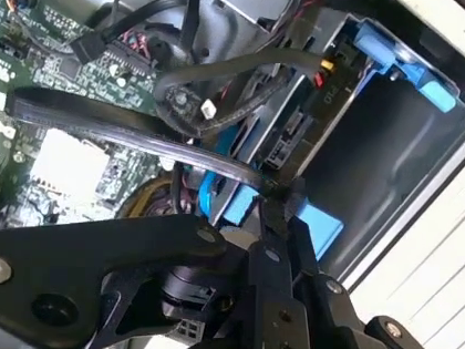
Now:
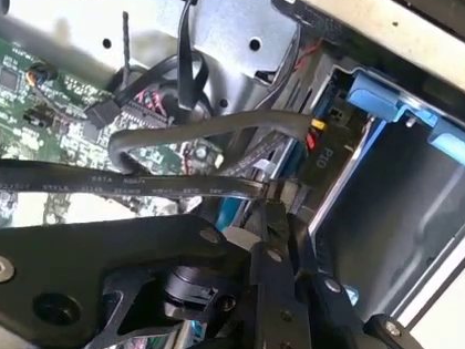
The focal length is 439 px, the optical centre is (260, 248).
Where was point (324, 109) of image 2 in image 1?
[331, 52]
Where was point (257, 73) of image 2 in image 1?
[259, 20]
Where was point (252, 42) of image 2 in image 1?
out of view
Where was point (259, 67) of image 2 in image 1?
[262, 14]
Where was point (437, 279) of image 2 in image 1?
[412, 208]
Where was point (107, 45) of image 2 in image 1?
out of view
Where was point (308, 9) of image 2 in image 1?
out of view
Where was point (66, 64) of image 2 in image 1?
out of view
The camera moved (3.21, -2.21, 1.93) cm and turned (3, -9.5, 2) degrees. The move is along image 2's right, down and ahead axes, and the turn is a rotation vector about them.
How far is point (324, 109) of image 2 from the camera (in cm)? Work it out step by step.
Match in image 1: (331, 52)
Lens distortion: small
With the camera's turn undone = (331, 52) rotated by (-3, 9.5, -2) degrees = (399, 68)
Shift in x = 399 - 324 = 75 px
Pixels from centre = 399 - 260 = 139 px
Depth = (focal length * move right - pixels from centre * move ahead) / shift = (439 * 3.21 - 139 * 1.93) / 75 = (1409.19 - 268.27) / 75 = 1140.92 / 75 = 15.2 cm
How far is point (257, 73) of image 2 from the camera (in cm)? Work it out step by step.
Match in image 1: (259, 20)
Lens distortion: small
With the camera's turn undone = (259, 20) rotated by (-3, 9.5, -2) degrees = (324, 45)
Shift in x = 324 - 257 = 67 px
Pixels from centre = 324 - 260 = 64 px
Depth = (focal length * move right - pixels from centre * move ahead) / shift = (439 * 3.21 - 64 * 1.93) / 67 = (1409.19 - 123.52) / 67 = 1285.67 / 67 = 19.2 cm
